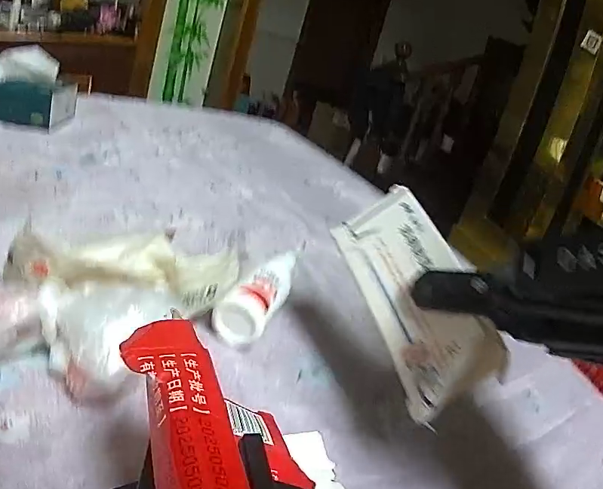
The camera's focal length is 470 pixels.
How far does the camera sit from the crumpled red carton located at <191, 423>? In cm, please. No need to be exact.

About 9 centimeters.

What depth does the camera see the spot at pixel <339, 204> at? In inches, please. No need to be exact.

About 21 inches.

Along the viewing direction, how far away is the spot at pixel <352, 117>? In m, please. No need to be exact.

About 3.54 meters.

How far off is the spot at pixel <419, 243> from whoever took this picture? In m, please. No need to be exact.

About 0.23 meters.

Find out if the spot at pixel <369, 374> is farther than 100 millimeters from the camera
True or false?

True.

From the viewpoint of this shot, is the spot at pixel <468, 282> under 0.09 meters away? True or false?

False.

